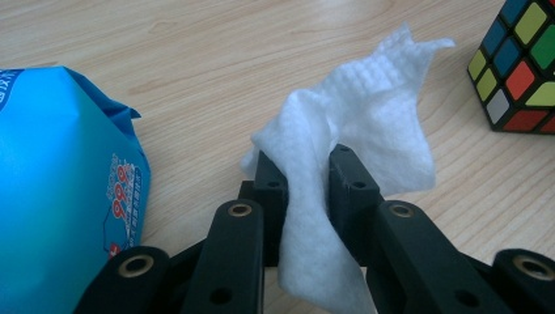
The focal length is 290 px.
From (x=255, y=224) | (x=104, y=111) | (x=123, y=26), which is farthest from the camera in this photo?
(x=123, y=26)

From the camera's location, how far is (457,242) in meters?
0.12

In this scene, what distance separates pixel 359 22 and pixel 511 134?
0.413 feet

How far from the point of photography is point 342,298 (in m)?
0.07

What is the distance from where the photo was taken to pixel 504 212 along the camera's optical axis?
131 millimetres

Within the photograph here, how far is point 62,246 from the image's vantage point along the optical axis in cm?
7.0

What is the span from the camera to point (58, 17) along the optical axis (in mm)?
216

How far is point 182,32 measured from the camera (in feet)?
0.68

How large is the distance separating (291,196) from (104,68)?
171 mm

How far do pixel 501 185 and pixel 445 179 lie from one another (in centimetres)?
2.7

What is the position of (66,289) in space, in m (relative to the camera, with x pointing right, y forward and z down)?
(-0.052, 0.069, 0.032)

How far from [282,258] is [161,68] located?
0.515ft

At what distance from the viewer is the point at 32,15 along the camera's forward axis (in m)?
0.22

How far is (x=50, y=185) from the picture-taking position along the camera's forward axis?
72 mm

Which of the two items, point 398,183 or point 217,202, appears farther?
point 217,202

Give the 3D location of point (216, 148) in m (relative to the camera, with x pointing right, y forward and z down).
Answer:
(-0.032, 0.150, -0.005)

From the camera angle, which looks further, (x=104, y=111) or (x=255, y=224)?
(x=104, y=111)

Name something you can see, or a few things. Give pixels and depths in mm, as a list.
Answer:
- crumpled white wipe (367,124): 92 mm
- cube (517,67): 141 mm
